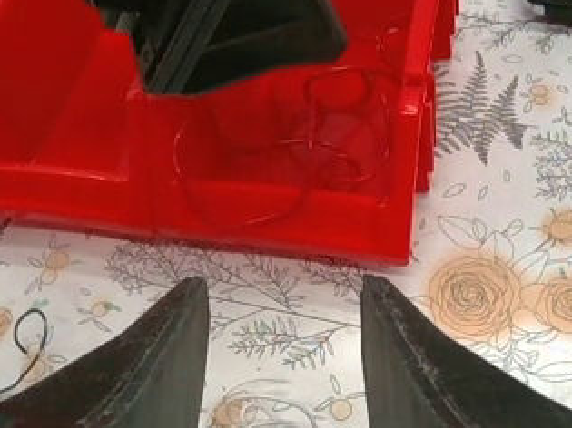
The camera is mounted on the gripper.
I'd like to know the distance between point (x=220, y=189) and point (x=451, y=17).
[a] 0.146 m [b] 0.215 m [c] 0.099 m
[a] 0.146 m
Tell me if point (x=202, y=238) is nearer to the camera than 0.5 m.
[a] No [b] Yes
[b] Yes
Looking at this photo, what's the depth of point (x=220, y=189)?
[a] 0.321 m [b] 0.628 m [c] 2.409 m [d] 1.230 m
[a] 0.321 m
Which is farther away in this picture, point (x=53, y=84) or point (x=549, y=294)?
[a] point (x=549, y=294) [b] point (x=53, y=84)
[b] point (x=53, y=84)
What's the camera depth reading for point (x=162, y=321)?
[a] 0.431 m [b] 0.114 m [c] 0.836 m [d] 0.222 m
[b] 0.114 m
